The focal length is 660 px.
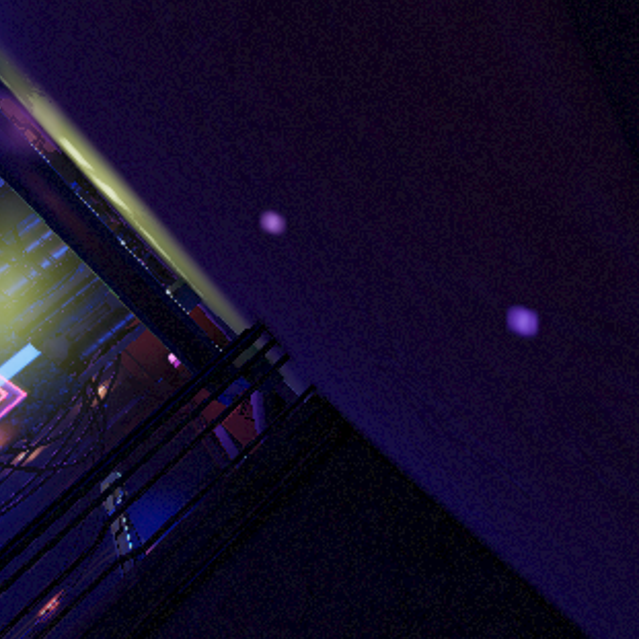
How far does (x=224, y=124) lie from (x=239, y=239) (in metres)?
1.18

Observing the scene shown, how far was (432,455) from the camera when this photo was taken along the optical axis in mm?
2751

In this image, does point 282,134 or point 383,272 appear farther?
point 383,272

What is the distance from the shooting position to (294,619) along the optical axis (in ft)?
14.6

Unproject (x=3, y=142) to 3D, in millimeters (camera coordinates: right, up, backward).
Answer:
(-2998, 1724, -6488)

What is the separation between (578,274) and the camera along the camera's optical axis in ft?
2.25

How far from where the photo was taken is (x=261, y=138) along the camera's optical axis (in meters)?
1.29

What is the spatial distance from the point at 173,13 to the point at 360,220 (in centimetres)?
49

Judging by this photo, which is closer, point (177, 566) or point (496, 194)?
point (496, 194)

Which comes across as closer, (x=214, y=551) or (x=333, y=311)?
(x=333, y=311)

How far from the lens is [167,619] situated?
5253 mm

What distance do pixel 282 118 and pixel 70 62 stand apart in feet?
6.76

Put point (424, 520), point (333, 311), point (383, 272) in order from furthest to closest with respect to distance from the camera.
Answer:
point (424, 520)
point (333, 311)
point (383, 272)

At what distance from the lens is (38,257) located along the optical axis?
1839 centimetres

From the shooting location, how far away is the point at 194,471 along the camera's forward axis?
34.4 metres

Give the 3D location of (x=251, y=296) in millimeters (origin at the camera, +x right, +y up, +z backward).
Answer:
(-395, 155, -4058)

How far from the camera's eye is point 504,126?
23.4 inches

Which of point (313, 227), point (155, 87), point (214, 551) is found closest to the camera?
point (313, 227)

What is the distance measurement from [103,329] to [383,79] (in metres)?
19.4

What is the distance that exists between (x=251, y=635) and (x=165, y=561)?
99 centimetres

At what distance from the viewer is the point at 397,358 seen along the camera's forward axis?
1835 millimetres

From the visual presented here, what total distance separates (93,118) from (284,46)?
3.21 meters

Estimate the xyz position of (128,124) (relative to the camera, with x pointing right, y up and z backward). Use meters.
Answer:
(-0.78, 0.82, -2.74)
